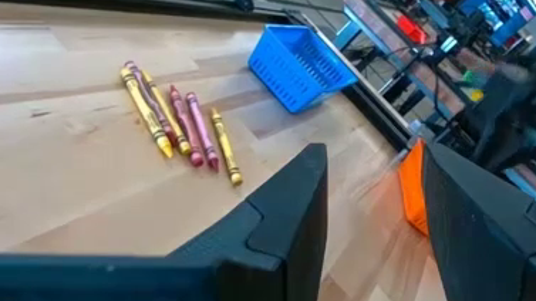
Q: If you covered the half of the photo that doesn't show the yellow crayon at x=128, y=77, which half would stay visible, left or right? Answer in JSON.
A: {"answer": "left"}
Q: From the camera's perspective, should a hand pushing the purple crayon at x=191, y=97 sideways toward the gripper start on its left or right side? Answer in JSON.
A: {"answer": "left"}
